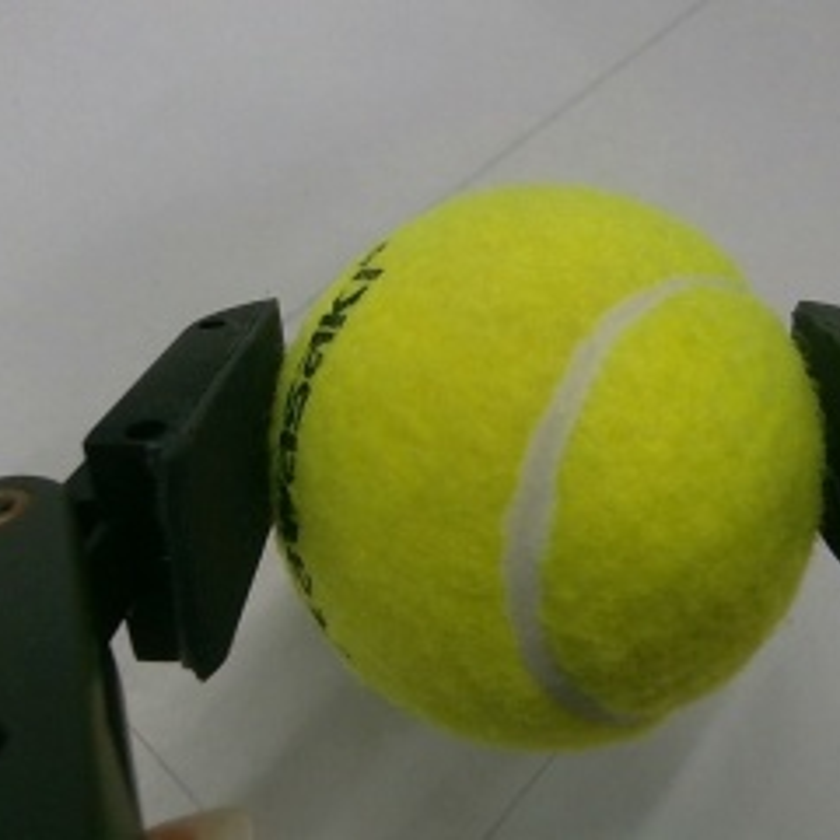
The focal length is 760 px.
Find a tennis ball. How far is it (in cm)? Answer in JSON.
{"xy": [544, 439], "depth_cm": 6.0}
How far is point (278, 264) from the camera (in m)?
0.155
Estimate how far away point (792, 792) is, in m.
0.128
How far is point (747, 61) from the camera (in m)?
0.199
